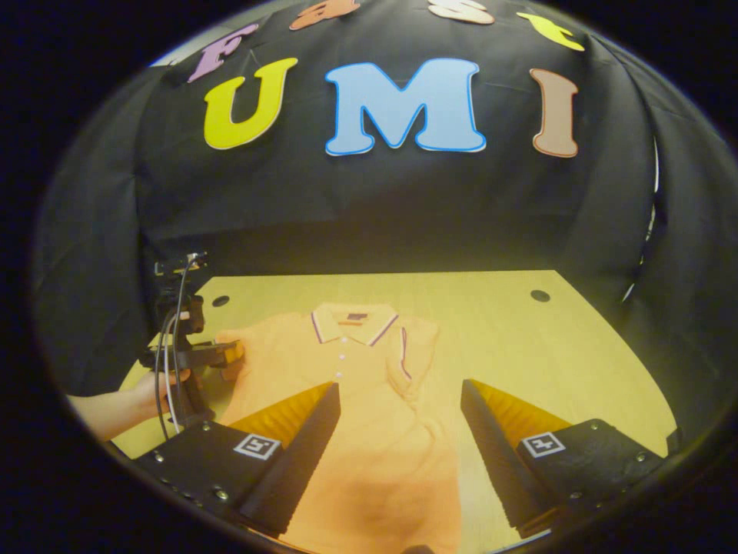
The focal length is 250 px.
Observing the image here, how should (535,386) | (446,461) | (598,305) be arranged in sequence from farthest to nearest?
(598,305), (535,386), (446,461)

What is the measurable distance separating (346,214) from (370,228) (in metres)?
0.070

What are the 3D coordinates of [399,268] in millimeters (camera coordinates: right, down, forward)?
(79, -26, 640)

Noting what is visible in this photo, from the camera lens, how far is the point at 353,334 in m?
0.431

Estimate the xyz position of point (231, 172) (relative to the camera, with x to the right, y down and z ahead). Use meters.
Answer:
(-0.381, -0.314, 0.531)

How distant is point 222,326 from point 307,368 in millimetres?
256

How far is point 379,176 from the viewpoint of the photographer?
507mm

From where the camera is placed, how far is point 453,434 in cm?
24.4

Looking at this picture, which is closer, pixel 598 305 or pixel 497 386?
pixel 497 386

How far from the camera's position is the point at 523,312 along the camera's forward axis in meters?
0.451

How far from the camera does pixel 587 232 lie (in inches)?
18.97

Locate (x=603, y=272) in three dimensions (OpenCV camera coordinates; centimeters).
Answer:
(69.6, -2.2, 48.5)

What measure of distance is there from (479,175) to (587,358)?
49.5 centimetres

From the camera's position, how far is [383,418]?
27.9cm

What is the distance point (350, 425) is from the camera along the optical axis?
272 millimetres

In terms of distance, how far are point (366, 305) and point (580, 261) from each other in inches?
25.12

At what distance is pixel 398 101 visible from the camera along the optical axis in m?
0.402

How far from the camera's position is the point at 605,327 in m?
0.347

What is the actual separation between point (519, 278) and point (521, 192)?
262 mm

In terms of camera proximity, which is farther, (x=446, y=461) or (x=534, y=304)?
(x=534, y=304)

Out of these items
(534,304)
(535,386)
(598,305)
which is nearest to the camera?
(535,386)

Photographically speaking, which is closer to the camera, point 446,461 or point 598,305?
point 446,461

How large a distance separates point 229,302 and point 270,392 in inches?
13.52
